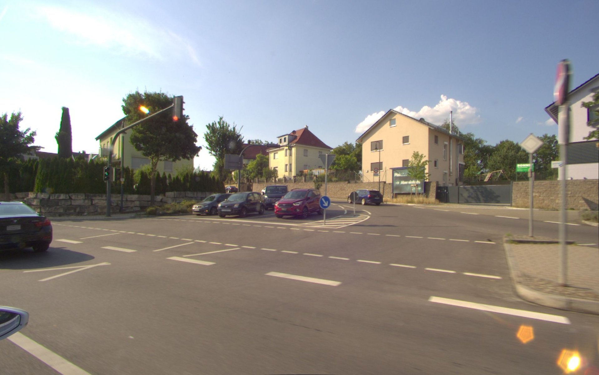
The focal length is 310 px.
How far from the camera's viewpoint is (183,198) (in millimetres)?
27611

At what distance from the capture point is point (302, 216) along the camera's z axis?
1745 centimetres

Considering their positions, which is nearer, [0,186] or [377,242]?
[377,242]

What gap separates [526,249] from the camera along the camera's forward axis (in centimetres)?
798

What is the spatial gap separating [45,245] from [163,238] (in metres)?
3.17

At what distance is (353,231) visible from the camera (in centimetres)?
1198

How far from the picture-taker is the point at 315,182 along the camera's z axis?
46.7m

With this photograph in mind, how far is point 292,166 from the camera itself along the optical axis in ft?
186

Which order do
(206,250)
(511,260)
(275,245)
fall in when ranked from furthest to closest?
1. (275,245)
2. (206,250)
3. (511,260)

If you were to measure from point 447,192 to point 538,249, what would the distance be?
24453mm

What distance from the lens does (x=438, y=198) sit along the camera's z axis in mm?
31205

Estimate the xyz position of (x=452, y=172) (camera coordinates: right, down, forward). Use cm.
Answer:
(2030, -263, 4082)

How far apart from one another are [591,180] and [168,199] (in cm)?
3339

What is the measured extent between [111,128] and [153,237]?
37863 millimetres

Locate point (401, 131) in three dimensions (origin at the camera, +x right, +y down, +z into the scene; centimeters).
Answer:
(1293, -759, 3910)

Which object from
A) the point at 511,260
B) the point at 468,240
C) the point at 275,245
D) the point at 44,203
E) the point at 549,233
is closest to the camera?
the point at 511,260

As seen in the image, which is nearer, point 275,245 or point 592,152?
point 275,245

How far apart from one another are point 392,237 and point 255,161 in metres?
70.2

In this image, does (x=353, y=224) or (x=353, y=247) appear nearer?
(x=353, y=247)

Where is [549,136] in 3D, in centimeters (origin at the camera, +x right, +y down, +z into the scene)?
(5452, -1184, 6692)

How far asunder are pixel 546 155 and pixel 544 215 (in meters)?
62.3

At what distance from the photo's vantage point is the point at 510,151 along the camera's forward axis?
52.9m

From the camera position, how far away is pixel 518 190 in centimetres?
2578
